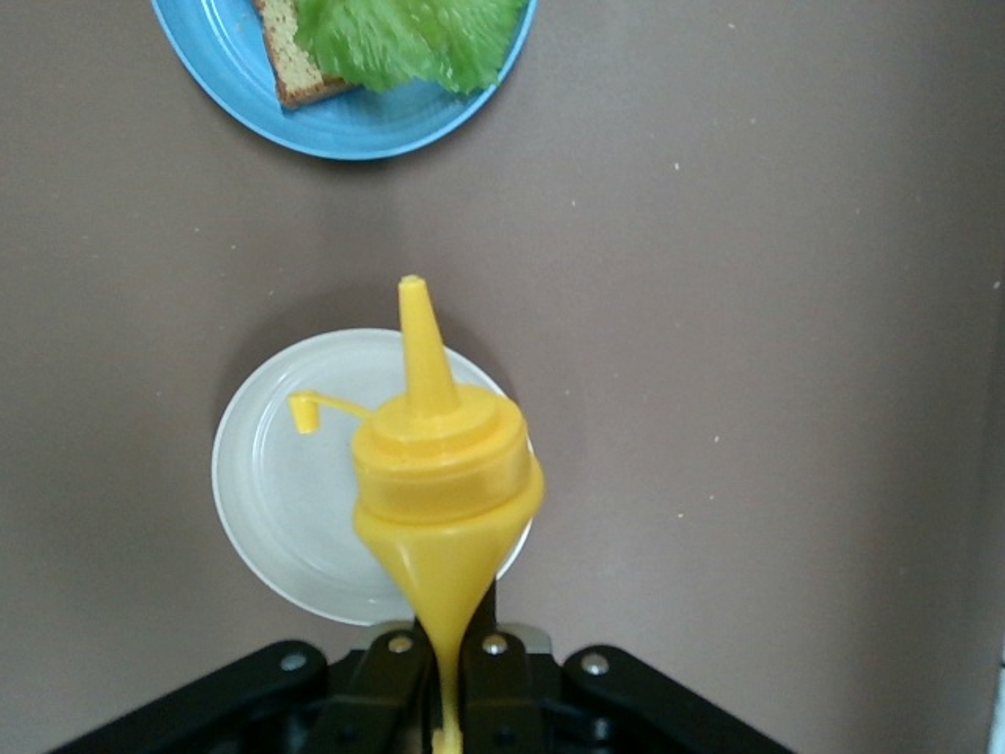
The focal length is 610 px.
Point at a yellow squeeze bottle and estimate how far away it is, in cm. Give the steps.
Location: (448, 470)
Endpoints: (353, 516), (534, 513)
Size in pixels = sqrt((534 - 353)**2 + (516 - 513)**2) = 181 px
Real size ~ 3.8 cm
Distance = focal length * real size / size in pixels = 610 * 3.8 / 181 = 12.8 cm
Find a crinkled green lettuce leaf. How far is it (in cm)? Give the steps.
Location: (379, 46)
Endpoints: (302, 47), (507, 47)
Size in pixels = 507 - 302 = 205 px
Real size ~ 10.4 cm
Distance = focal length * real size / size in pixels = 610 * 10.4 / 205 = 30.9 cm
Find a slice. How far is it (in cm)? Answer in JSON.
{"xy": [302, 85], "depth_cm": 31.1}
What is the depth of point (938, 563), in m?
0.436
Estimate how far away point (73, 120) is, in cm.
32.6
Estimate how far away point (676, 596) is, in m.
0.433
